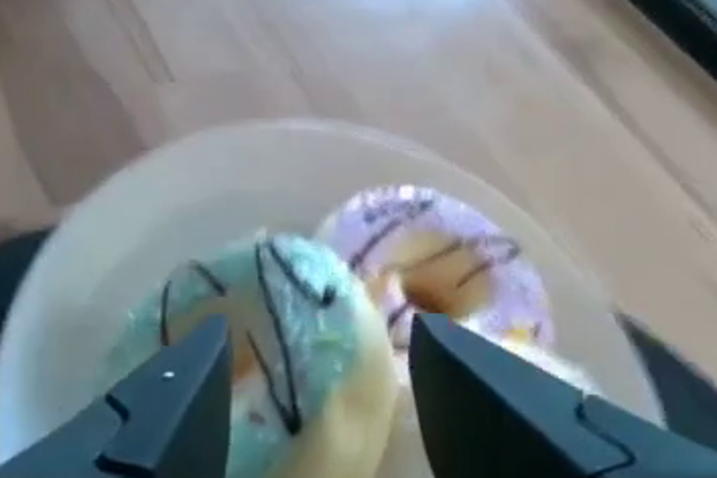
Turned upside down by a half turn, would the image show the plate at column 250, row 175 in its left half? No.
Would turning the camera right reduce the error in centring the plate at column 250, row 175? No.
